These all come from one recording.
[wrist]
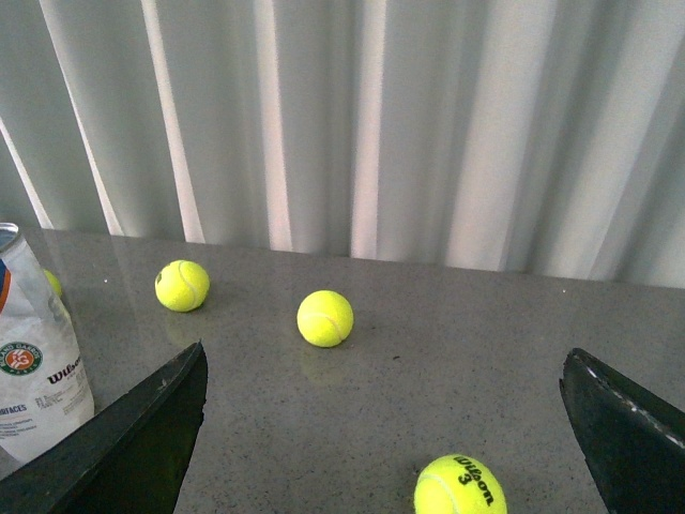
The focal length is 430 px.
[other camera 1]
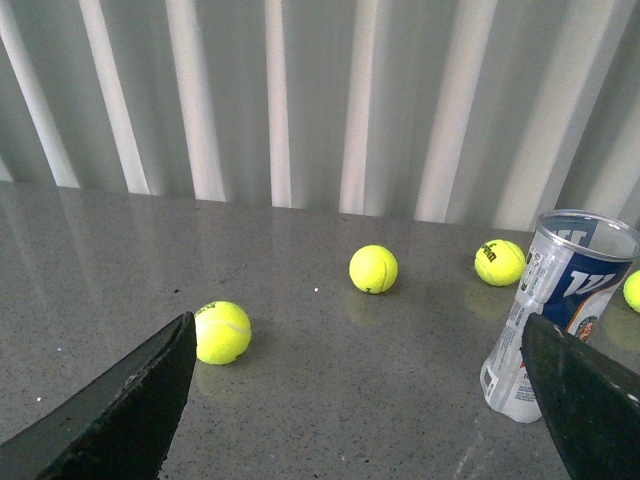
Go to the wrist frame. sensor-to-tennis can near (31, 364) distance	31.0 cm
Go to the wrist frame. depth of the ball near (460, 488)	29.5 cm
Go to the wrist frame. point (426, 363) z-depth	49.9 cm
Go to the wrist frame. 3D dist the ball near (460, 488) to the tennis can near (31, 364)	32.2 cm
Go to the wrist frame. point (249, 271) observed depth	67.0 cm
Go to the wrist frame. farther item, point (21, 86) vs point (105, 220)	point (105, 220)
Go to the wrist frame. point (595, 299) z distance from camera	62.9 cm
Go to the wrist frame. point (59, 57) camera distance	58.7 cm
